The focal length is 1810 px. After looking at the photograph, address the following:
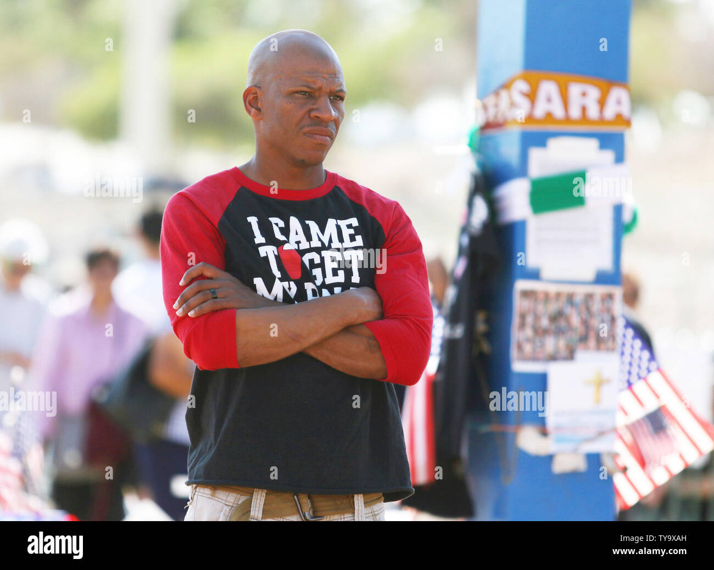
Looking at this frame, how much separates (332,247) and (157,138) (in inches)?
1549

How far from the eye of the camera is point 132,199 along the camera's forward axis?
2891 cm

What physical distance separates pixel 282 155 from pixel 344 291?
0.38m

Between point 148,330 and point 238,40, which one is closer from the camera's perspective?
point 148,330

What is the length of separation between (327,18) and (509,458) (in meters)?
39.9

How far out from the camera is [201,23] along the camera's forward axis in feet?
158

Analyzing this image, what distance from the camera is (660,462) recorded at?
8.14 m

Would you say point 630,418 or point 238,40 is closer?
point 630,418

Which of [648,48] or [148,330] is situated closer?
[148,330]

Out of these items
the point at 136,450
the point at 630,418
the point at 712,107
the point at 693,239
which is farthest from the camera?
the point at 712,107

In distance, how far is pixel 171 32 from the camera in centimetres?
4831

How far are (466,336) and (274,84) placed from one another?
3.64 metres

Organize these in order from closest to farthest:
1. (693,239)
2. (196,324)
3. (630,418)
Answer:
(196,324), (630,418), (693,239)

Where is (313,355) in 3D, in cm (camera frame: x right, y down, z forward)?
(-10, 17, 429)

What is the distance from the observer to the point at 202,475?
4199 millimetres

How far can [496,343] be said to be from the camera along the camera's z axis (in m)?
7.92

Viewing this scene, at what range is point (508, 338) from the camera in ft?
25.5

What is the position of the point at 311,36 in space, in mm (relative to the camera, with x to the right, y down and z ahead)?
(-112, -614, 4484)

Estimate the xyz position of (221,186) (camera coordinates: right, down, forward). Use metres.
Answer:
(-0.33, -0.24, 4.49)

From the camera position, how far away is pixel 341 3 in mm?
46969

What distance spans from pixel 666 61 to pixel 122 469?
37.9m

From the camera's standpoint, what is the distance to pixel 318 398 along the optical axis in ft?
13.9

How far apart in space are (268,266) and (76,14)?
147ft
